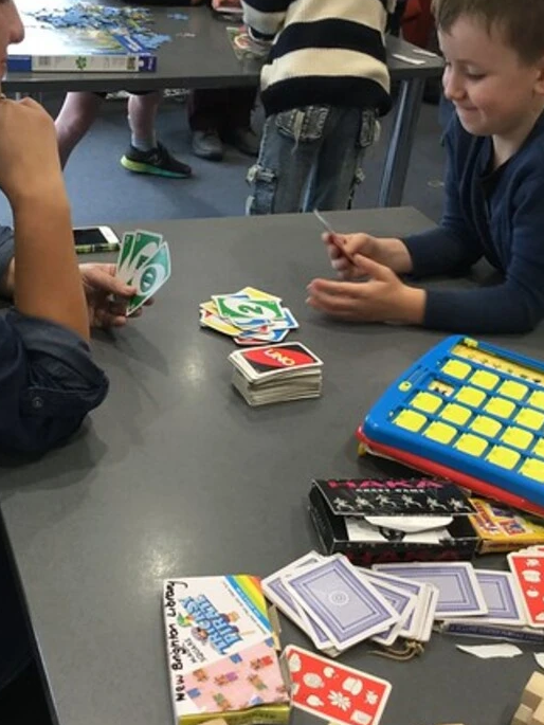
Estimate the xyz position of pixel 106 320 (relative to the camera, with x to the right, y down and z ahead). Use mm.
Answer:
(-230, -59, 1285)

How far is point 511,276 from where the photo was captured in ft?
4.78

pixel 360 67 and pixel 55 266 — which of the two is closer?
pixel 55 266

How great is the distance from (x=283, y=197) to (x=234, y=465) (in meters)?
1.74

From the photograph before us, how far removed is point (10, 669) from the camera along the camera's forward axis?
1.10 m

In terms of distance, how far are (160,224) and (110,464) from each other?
2.14 ft

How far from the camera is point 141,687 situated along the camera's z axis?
76 centimetres

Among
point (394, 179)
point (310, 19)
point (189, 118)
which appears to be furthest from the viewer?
point (189, 118)

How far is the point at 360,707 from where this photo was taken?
2.54ft

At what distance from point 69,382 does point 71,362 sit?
0.02 metres

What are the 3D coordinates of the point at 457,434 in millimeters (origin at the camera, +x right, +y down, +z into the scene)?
(209, 81, 1060)

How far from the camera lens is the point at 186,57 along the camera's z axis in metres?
2.60

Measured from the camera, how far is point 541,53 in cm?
149

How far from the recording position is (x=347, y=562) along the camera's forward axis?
0.91m

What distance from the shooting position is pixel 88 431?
1072 mm

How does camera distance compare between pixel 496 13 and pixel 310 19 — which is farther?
pixel 310 19

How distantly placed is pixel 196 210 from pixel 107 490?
2.89 m

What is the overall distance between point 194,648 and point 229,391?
432mm

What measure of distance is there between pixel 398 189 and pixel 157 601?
254 centimetres

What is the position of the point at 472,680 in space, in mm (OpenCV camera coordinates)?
(174, 277, 815)

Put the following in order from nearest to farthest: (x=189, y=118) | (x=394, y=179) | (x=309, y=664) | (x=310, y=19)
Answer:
(x=309, y=664) → (x=310, y=19) → (x=394, y=179) → (x=189, y=118)

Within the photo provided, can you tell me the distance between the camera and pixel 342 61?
2.40 m

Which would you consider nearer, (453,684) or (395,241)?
(453,684)
